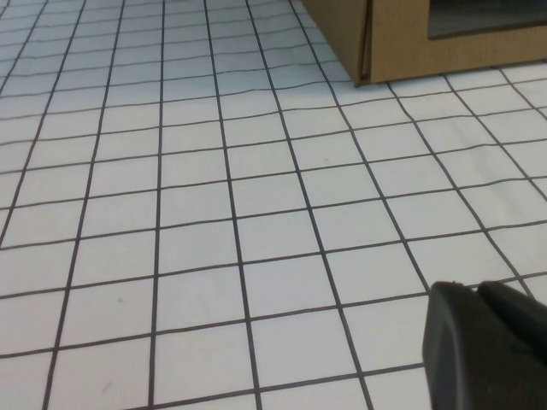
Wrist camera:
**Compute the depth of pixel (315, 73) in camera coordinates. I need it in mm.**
462 mm

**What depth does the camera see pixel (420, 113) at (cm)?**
40.3 cm

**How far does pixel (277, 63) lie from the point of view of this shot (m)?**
0.480 m

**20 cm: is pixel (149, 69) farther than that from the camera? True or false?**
true

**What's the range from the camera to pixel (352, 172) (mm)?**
353 mm

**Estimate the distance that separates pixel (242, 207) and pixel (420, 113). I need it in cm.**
16.9 cm

